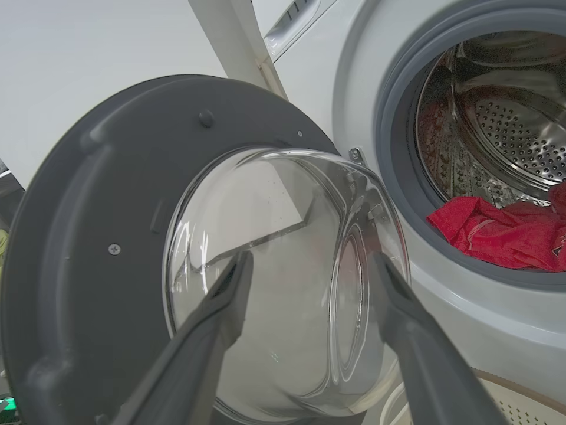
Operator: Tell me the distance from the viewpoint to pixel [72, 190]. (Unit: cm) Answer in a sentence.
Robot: The range from the camera to pixel [72, 190] is 19.2 centimetres.
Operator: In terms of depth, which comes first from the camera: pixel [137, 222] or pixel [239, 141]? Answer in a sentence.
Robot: Of pixel [239, 141] and pixel [137, 222], the one nearer the lens is pixel [137, 222].
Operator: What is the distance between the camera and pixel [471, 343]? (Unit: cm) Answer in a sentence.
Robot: Along the camera's viewing axis, pixel [471, 343] is 44.8 centimetres out.
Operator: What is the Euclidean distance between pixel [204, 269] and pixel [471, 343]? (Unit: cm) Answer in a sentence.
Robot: The segment joining pixel [204, 269] and pixel [471, 343] has a length of 46.6 centimetres.
